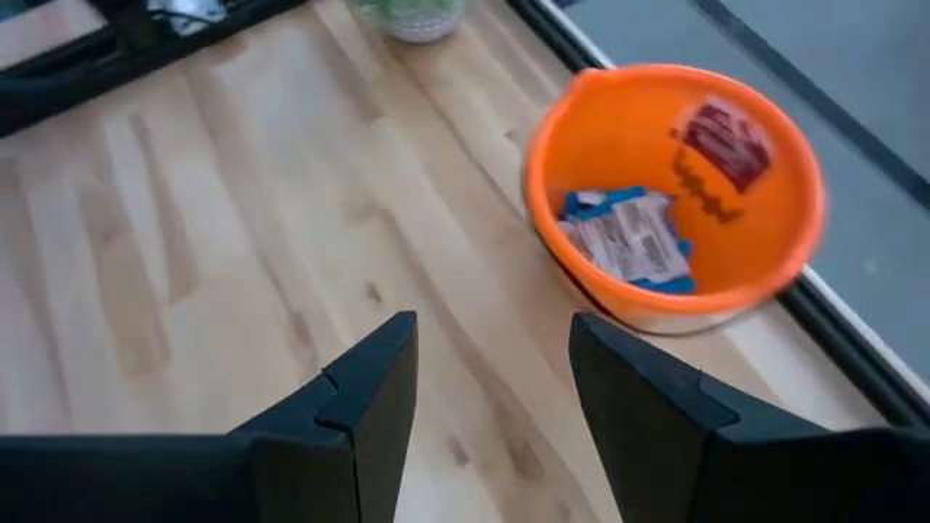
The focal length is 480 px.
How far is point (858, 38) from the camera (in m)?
1.540
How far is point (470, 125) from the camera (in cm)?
46.4
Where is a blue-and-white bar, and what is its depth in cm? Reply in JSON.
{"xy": [625, 238], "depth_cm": 35.8}
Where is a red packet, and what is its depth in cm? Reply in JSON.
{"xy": [725, 138], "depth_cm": 31.8}
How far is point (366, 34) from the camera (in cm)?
52.3
